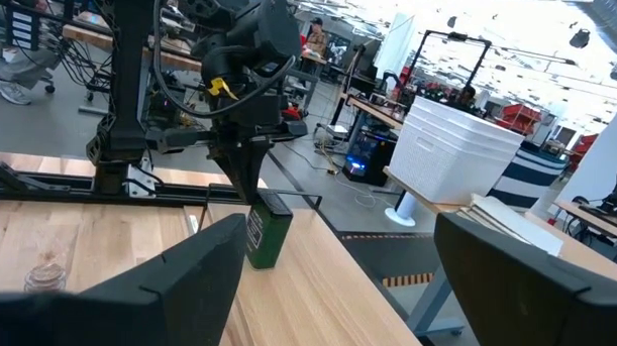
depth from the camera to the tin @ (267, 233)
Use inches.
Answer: 15.3 in.
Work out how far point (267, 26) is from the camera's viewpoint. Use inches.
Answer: 13.3 in.
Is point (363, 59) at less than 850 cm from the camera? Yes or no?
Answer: Yes.
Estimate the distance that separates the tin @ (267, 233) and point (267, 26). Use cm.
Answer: 23.0 cm.
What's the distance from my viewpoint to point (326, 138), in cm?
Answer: 436.9 cm.
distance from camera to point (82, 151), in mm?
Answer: 2270 mm.
